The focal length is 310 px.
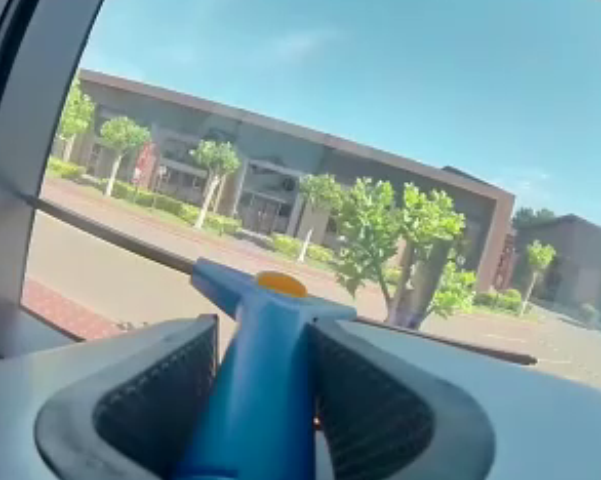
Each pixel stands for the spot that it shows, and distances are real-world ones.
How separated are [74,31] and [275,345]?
8.63 inches

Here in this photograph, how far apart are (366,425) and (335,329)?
0.103 feet

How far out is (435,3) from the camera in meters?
1.180

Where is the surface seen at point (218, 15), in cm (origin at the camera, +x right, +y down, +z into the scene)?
(-34.9, -97.3, 108.2)

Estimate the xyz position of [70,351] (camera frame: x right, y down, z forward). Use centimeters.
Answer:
(-5.5, 3.1, 6.5)

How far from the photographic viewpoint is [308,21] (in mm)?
1152

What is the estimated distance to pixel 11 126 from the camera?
0.130 metres

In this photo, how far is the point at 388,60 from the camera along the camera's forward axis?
4.177ft

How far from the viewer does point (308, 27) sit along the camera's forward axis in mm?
1164

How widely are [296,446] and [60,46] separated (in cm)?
23.7

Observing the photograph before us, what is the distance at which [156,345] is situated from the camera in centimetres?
8.1

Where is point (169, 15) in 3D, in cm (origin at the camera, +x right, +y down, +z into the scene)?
(-57.7, -98.0, 104.9)

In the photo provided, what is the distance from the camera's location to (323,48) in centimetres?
121.0

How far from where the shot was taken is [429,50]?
50.23 inches

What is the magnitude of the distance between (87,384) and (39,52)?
7.46 inches

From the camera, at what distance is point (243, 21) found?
3.641 feet

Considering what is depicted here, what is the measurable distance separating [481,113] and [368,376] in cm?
178.0
